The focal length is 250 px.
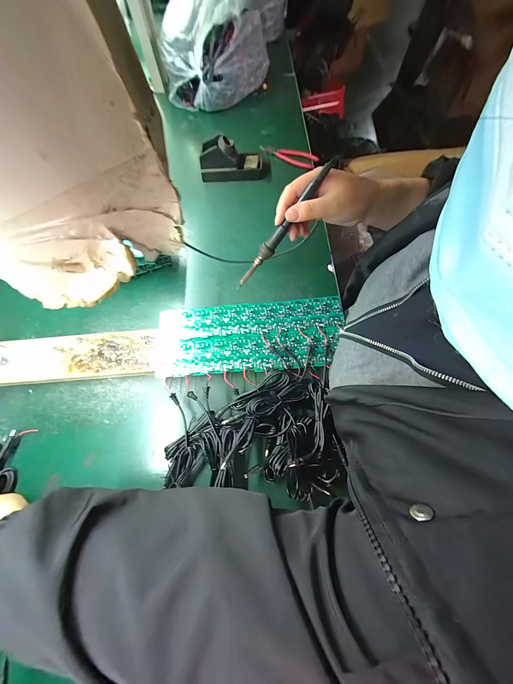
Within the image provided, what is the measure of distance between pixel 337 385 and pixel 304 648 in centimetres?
22.1

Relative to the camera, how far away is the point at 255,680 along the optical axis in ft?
0.447

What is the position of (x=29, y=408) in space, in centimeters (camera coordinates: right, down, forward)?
(-38.8, 11.3, 41.6)

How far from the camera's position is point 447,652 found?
9.6 centimetres

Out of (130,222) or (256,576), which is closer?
(130,222)

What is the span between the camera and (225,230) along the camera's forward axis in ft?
1.959

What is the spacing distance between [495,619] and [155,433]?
389mm

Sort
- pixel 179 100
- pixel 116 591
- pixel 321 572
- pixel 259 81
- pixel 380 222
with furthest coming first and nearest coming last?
pixel 259 81 → pixel 179 100 → pixel 380 222 → pixel 116 591 → pixel 321 572

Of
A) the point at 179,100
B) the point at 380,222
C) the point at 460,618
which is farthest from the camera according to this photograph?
the point at 179,100

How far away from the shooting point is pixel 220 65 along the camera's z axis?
0.712 m

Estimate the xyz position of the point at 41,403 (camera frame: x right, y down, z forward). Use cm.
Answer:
(-36.9, 10.4, 41.9)

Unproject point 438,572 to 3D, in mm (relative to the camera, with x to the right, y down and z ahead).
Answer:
(77, 98, 108)

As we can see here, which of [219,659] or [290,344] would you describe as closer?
[219,659]

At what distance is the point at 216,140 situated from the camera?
0.562 m

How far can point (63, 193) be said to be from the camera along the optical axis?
0.306ft

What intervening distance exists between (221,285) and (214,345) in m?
0.140

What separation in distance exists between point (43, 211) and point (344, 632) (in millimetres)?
225

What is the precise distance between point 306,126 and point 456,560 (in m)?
1.401

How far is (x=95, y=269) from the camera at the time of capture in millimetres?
122

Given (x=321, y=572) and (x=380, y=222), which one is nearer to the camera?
(x=321, y=572)

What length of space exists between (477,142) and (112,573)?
33.1 cm

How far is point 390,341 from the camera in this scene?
10.58 inches

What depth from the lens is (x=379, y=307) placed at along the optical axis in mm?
298
